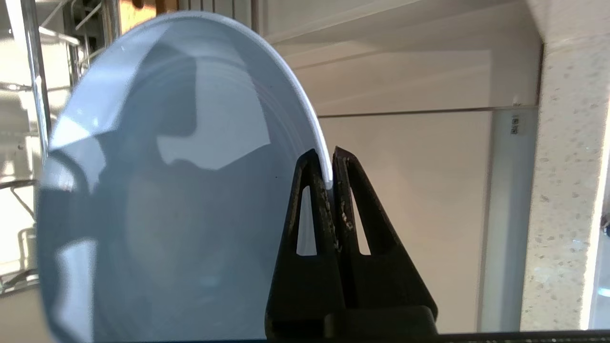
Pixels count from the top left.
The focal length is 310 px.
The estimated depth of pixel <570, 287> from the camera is 9.1in.
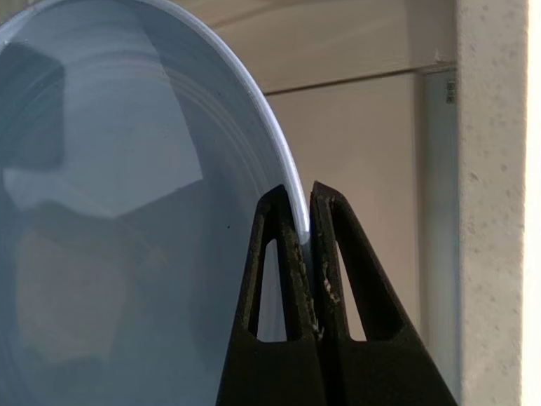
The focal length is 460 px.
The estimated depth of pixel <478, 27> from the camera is 10.6in.
